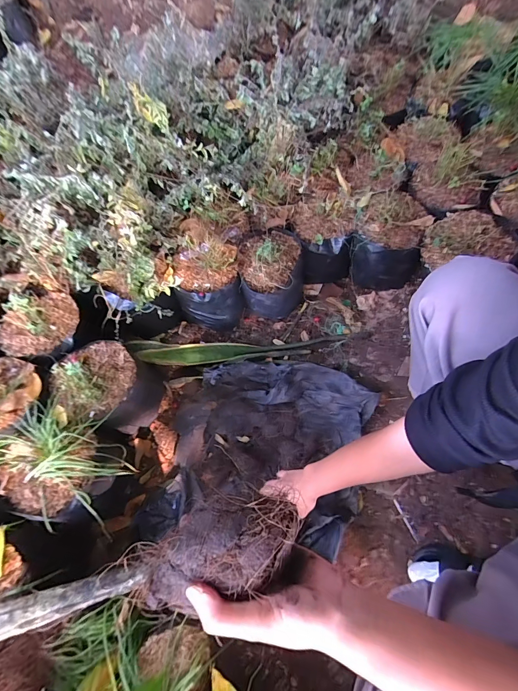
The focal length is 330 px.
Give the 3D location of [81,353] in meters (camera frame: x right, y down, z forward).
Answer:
(-0.320, 0.014, 0.610)

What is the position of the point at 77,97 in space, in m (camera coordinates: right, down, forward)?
(-0.374, -0.515, 0.697)

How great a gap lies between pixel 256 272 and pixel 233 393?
26.9 cm

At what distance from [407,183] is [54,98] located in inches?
32.69

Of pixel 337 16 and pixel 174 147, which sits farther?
pixel 337 16

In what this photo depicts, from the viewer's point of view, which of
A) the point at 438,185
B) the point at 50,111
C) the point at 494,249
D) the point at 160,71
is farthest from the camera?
the point at 50,111

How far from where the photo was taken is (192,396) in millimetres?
736

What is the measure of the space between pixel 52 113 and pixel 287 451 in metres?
0.969

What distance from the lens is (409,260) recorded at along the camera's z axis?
655 millimetres

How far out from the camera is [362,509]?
24.15 inches

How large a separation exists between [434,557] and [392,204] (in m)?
0.642

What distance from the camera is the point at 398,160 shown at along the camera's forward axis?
0.714 m

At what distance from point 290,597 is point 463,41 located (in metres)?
1.074

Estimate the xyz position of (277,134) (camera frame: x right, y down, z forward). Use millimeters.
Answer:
(41, -455, 703)

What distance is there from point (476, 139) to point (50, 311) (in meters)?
0.936

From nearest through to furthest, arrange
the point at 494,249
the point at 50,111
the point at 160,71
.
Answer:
the point at 494,249 → the point at 160,71 → the point at 50,111

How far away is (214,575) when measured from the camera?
0.696 ft

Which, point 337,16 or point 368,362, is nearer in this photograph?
point 368,362

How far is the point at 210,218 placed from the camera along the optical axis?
2.271 feet

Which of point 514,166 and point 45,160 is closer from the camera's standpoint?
point 514,166

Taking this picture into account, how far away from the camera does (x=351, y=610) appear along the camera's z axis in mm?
224

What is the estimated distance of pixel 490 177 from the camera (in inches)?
24.76

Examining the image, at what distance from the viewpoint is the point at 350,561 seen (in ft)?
1.921
